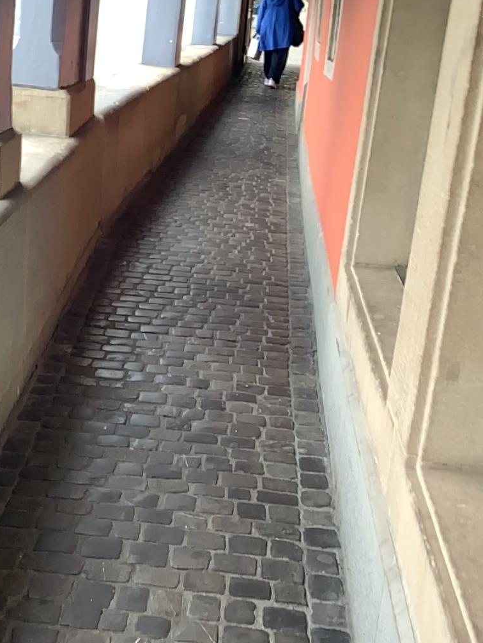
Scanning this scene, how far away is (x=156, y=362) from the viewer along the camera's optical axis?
12.4 ft

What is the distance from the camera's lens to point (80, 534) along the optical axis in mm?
2595

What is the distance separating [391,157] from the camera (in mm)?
3376

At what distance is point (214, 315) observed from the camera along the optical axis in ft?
14.2

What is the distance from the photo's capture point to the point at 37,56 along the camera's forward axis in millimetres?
4096

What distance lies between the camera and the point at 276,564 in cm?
256

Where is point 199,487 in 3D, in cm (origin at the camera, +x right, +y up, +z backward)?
(-12, -47, -291)

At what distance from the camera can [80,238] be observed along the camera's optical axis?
174 inches

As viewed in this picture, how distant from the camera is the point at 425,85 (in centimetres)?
328

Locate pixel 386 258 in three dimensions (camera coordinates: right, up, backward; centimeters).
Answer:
(47, 21, -339)

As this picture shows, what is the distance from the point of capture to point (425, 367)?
199 centimetres

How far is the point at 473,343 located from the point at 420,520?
34 cm

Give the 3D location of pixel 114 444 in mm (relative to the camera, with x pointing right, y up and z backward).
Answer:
(-391, -376, -3118)
